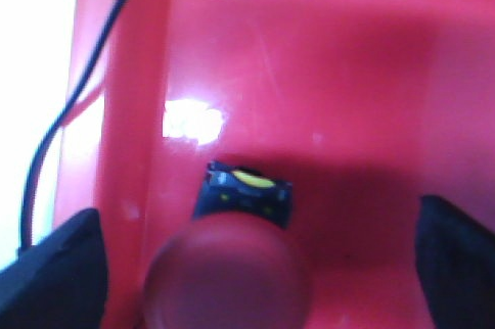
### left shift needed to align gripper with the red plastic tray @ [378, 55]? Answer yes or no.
no

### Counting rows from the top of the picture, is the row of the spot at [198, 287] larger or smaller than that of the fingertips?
larger

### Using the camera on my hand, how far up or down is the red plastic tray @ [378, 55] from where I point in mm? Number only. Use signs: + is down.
-23

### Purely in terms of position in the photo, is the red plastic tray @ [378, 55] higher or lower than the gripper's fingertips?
higher

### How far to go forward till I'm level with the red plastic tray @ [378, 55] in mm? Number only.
80

